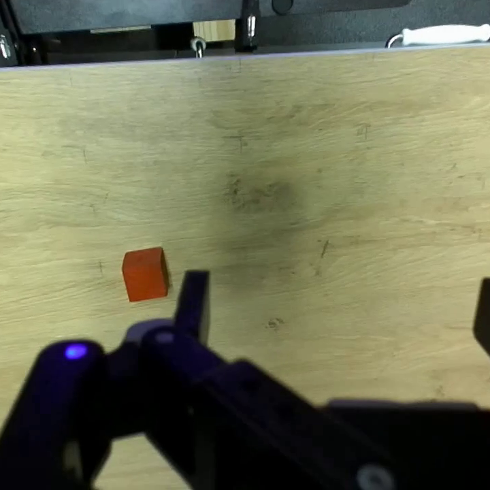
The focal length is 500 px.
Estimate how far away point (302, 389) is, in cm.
61.4
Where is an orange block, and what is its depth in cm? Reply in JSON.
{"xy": [145, 274], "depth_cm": 50.7}
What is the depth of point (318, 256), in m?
0.543
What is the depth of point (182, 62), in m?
0.453
